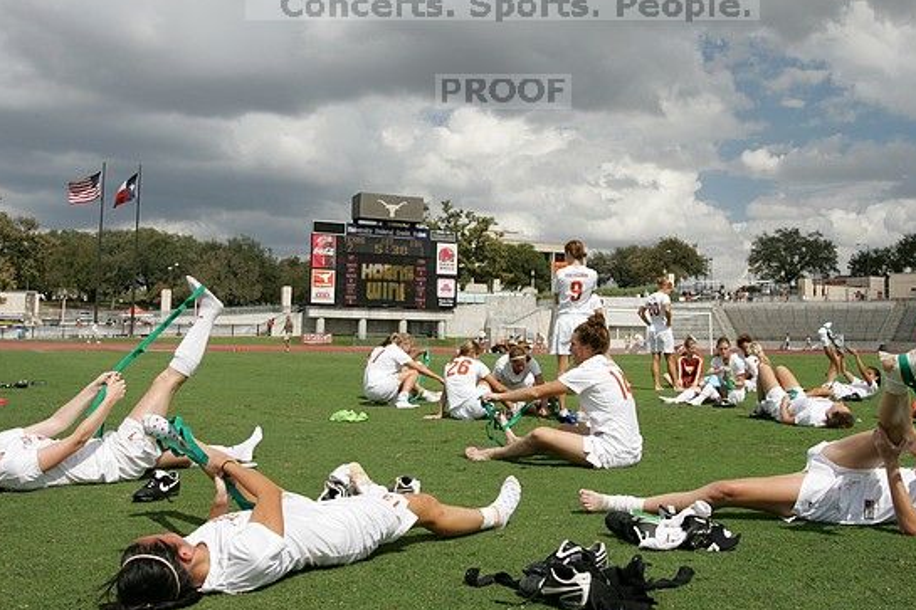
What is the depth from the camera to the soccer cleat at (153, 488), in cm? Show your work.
Edges: (132, 493), (181, 485)
Physical size across the view ≈ 34.2 cm
Size in pixels = √((181 - 132)² + (493 - 485)²) = 50 px
Focal length ≈ 880 px
Distance from the camera = focal length · physical size / size in pixels = 880 · 34.2 / 50 = 601.9 cm
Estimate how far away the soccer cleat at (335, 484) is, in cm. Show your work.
Edges: (343, 463), (343, 497)
Physical size across the view ≈ 20.5 cm
Size in pixels = 497 - 463 = 34 px
Distance from the camera = focal length · physical size / size in pixels = 880 · 20.5 / 34 = 530.6 cm
